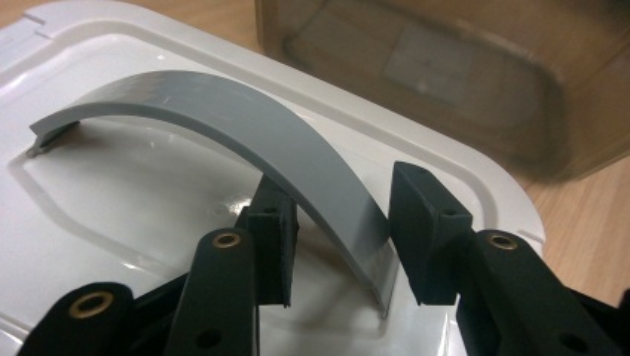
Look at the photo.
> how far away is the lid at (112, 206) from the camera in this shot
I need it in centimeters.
approx. 12.5 centimeters
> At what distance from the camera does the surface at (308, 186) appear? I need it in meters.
approx. 0.085 meters
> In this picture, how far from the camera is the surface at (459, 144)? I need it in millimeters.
approx. 170 millimeters
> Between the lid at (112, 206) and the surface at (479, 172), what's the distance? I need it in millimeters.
approx. 170 millimeters
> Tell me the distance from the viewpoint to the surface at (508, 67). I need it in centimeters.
approx. 22.8 centimeters
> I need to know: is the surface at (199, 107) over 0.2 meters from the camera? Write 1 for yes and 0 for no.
0
